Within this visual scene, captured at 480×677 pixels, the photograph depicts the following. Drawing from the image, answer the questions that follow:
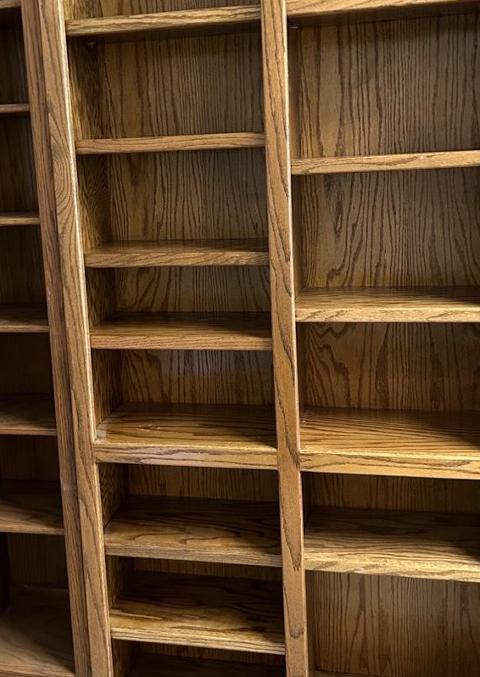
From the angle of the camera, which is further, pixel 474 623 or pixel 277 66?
pixel 474 623

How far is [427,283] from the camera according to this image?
77.3 inches

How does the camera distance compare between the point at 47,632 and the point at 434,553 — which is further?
the point at 47,632

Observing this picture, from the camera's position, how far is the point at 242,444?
1871mm

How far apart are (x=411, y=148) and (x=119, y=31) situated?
730 mm

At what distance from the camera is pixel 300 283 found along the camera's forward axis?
200 centimetres

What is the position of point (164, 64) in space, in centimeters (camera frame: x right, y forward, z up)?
(-19, 197, 68)

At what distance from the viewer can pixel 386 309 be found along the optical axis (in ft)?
5.69

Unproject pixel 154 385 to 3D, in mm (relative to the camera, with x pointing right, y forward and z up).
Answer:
(-229, 2172, -125)

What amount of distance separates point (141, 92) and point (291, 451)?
3.14 ft

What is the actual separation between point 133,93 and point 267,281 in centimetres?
58

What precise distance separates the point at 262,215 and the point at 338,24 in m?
0.49

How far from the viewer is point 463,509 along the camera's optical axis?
82.5 inches

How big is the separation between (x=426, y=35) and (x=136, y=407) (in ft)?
3.84

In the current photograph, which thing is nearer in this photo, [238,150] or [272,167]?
[272,167]

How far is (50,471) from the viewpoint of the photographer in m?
2.35

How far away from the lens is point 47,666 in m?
2.13

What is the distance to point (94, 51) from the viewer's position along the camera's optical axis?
6.46 feet

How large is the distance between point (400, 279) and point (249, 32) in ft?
2.30

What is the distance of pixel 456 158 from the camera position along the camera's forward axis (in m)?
1.62

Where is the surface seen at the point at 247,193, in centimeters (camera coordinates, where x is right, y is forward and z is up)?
(2, 200, 36)
